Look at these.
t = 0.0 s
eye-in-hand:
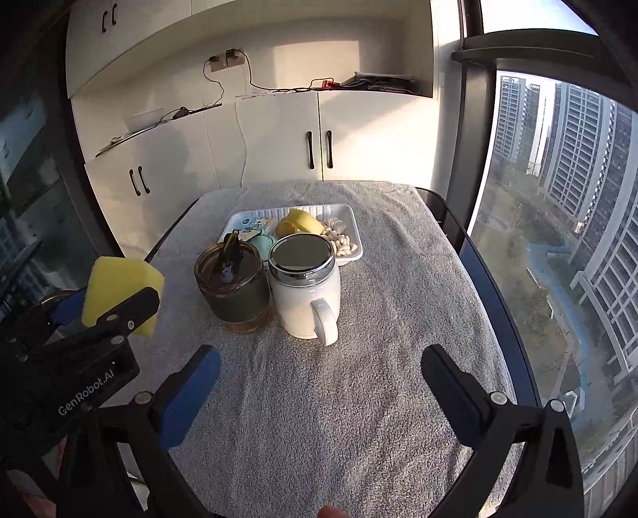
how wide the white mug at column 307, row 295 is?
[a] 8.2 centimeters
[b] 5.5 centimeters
a
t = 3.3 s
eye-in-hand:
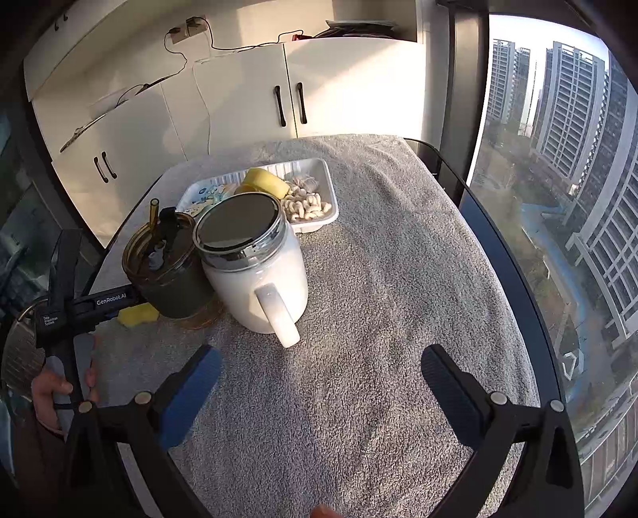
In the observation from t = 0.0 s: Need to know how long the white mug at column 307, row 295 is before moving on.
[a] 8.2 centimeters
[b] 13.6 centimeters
b
